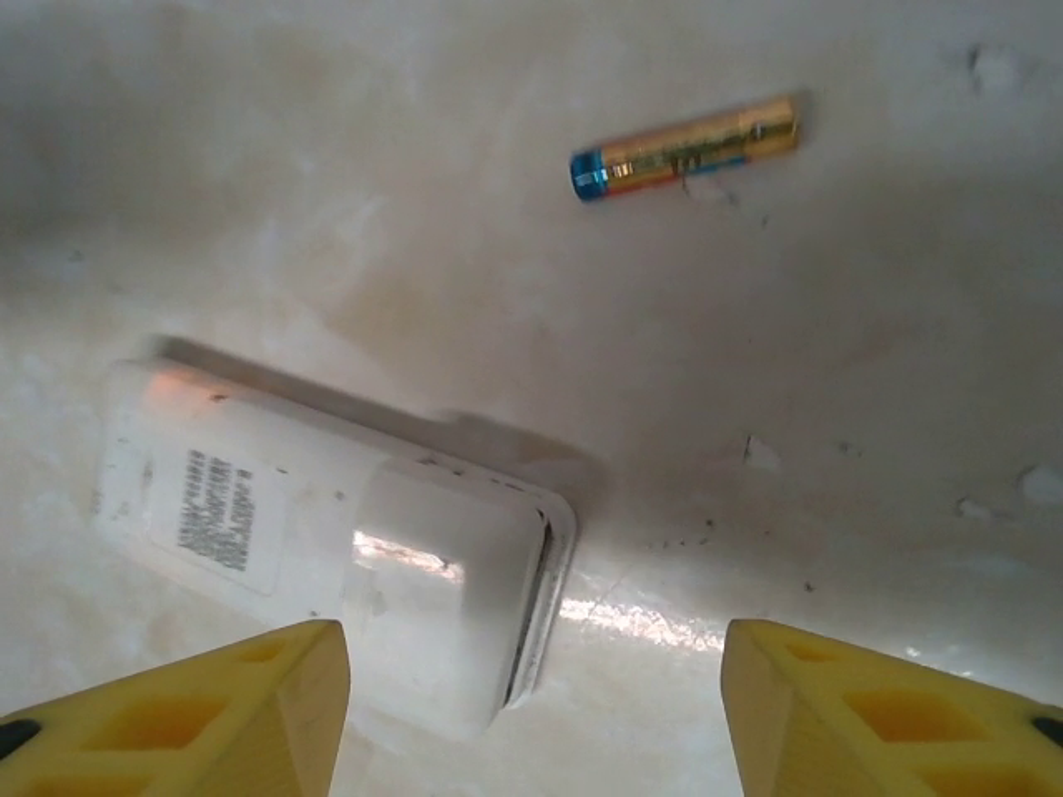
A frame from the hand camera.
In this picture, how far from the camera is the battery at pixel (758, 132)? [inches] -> I'd estimate 4.6 in.
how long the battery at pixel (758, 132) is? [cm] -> It measures roughly 4.2 cm.
